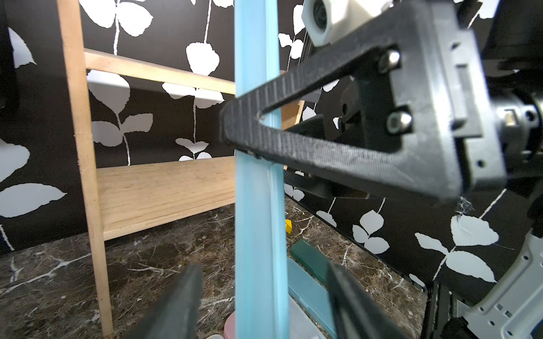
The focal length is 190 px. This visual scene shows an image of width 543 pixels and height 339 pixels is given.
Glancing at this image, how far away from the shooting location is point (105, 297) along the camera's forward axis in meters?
0.303

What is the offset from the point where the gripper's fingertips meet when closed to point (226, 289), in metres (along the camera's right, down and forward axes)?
(-0.097, 0.230, 0.361)

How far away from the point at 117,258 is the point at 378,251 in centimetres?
85.7

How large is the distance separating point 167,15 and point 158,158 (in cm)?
37.0

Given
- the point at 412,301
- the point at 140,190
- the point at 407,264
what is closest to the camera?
the point at 140,190

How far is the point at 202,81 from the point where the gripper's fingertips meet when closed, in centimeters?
26.4

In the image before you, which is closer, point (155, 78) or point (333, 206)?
point (155, 78)

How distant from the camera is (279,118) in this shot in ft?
0.310

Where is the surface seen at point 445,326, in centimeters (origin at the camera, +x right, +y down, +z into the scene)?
(35.2, 29.9, 37.3)

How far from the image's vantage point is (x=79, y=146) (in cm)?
21.4

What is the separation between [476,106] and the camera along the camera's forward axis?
2.59 inches

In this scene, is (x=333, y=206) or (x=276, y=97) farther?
(x=333, y=206)

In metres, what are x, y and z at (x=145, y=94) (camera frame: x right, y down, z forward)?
(-0.329, -0.178, 0.516)

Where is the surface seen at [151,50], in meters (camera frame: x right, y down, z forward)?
(-0.297, -0.277, 0.491)

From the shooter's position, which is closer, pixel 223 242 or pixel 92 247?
pixel 92 247

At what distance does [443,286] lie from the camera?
62.0cm

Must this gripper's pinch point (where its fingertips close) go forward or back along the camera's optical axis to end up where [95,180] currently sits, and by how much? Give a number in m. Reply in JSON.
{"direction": "forward", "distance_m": 0.141}

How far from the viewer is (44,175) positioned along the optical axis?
1.442 ft

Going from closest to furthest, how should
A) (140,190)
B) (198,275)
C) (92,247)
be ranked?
(198,275)
(92,247)
(140,190)

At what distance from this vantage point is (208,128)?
0.686 m

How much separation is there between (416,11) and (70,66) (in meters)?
0.276

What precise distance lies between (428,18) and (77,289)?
0.617 m

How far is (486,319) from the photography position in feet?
1.043

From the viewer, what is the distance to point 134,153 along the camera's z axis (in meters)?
0.553

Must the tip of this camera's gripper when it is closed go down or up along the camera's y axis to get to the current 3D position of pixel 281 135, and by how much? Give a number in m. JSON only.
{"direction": "up", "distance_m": 0.062}

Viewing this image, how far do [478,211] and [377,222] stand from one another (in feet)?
0.903
